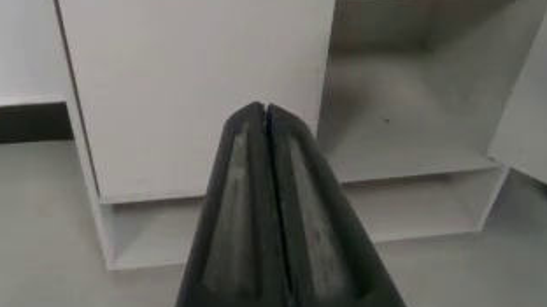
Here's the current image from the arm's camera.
The spot at pixel (146, 149) or the spot at pixel (533, 165), farther from camera? Answer: The spot at pixel (533, 165)
Is distance camera to the spot at pixel (414, 95) smaller than 40 cm? True or false? Answer: False
Not the pixel distance, the real one: how far is the spot at pixel (533, 165) from the spot at pixel (491, 60), in cm? A rough figure will do. Answer: 12 cm
